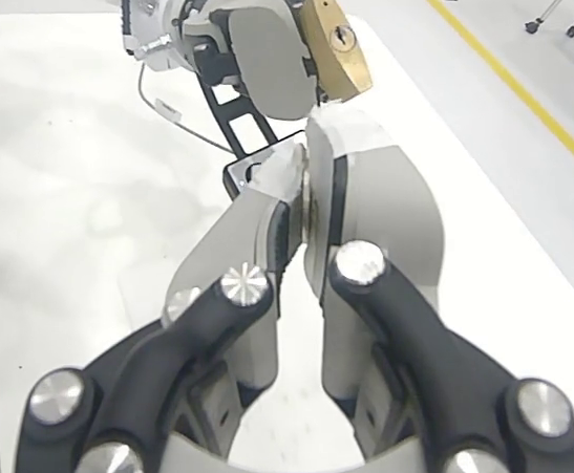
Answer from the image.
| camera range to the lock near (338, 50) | 185 millimeters |
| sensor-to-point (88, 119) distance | 545 millimeters |
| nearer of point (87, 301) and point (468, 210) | point (87, 301) |
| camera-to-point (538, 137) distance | 2219 millimeters |
